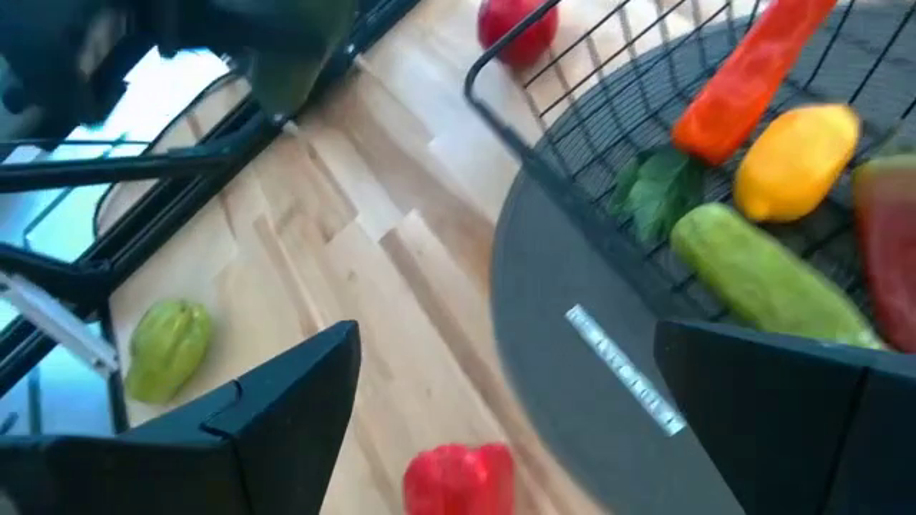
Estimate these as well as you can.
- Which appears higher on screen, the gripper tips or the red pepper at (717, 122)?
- In the camera image, the red pepper at (717, 122) appears higher than the gripper tips.
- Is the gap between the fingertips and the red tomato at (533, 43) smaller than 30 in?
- yes
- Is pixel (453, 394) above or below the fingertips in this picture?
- In the picture, pixel (453, 394) is below the fingertips.
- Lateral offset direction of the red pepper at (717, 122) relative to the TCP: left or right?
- Right for the red pepper at (717, 122).
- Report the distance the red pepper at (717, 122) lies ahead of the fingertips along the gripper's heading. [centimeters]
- About 19.6 cm, forward only.
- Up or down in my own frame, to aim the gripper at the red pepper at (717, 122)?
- You'd move up.
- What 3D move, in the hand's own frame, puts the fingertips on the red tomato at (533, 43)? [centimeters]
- It's 4.4 cm to the right, 8.9 cm up and 33.0 cm forward.
